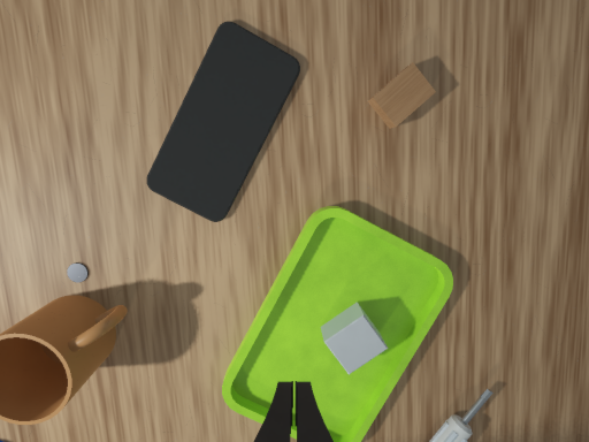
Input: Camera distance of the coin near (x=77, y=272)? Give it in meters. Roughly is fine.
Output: 0.36 m.
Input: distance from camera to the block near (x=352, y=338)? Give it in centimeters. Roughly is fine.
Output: 34 cm.
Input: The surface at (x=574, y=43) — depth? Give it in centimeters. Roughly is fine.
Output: 34 cm.
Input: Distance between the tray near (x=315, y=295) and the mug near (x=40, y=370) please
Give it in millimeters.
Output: 257 mm.
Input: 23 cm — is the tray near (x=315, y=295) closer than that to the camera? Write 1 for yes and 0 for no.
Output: 0
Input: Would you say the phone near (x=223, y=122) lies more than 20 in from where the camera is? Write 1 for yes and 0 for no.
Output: 0
